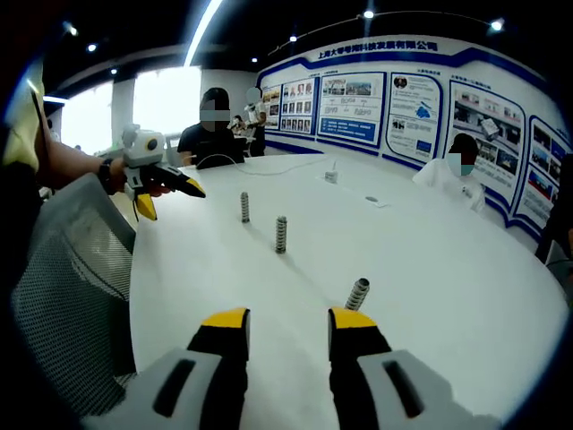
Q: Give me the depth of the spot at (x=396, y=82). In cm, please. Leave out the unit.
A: 151.7
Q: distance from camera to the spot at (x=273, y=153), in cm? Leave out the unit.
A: 420.6
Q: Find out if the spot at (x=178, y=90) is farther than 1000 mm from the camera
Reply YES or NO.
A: YES
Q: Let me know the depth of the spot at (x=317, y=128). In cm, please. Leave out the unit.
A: 287.2
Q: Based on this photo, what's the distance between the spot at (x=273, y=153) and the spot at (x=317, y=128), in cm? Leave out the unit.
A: 157.6
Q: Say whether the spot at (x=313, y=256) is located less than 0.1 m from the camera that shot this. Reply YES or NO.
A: NO
